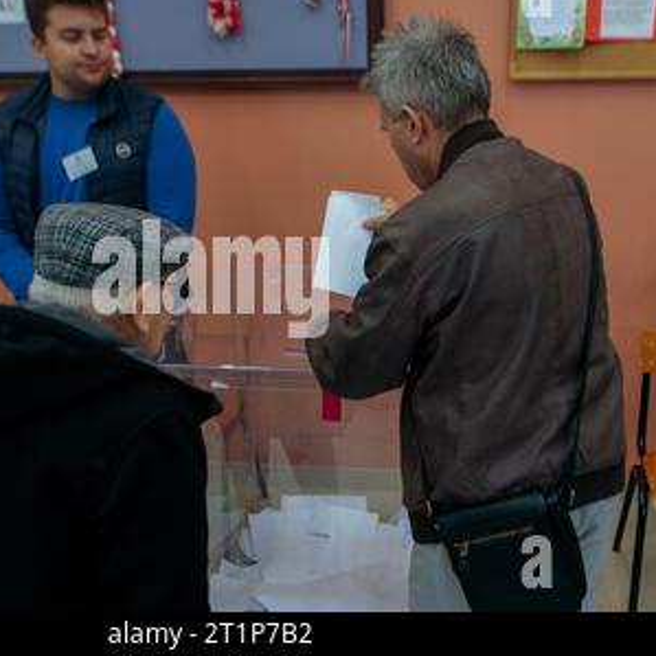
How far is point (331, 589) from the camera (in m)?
2.070
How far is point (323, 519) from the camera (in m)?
2.332
